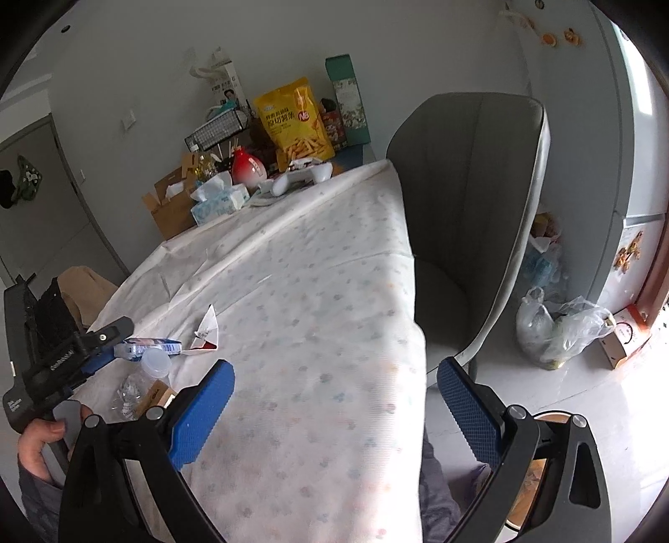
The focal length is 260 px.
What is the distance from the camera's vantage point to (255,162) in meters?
0.67

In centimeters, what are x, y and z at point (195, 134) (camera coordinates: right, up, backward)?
(-54.0, 58.7, -75.7)

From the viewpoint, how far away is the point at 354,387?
0.571ft

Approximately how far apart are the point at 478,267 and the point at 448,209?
17.0 centimetres

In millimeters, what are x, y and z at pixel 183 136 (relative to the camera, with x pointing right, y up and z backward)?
(-697, 690, -880)

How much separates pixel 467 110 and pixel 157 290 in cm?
74.6

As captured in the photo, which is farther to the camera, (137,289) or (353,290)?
(137,289)

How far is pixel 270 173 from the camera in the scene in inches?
32.12

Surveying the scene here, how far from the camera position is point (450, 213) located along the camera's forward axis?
1.782 ft

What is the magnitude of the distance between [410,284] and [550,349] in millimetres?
828

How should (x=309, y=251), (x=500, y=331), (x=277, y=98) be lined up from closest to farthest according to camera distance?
(x=309, y=251)
(x=277, y=98)
(x=500, y=331)

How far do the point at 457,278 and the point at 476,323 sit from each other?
6.70 inches

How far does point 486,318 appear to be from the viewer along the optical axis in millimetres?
412

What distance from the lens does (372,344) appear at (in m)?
0.20

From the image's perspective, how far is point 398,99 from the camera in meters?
0.74

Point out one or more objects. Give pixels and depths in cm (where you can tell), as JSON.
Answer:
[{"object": "grey chair", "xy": [464, 196], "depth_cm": 48.9}, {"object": "bin", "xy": [532, 483]}]

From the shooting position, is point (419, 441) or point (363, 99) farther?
point (363, 99)

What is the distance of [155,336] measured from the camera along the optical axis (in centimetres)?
29.9
